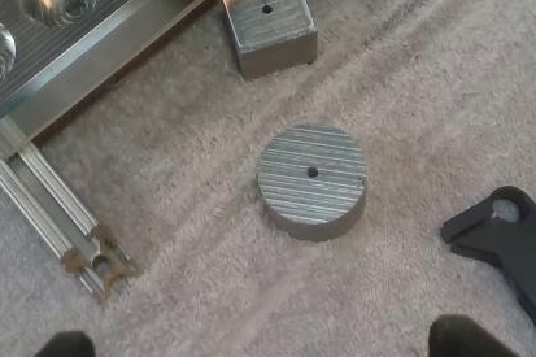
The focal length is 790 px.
Measuring distance in pixels from the image's bottom edge, which of the round metal disc or the square metal block at (269,24) is closer? -> the round metal disc
Reading the photo as a north-up map, which of the round metal disc or the square metal block at (269,24) would you reach first when walking in from its northern edge? -> the square metal block
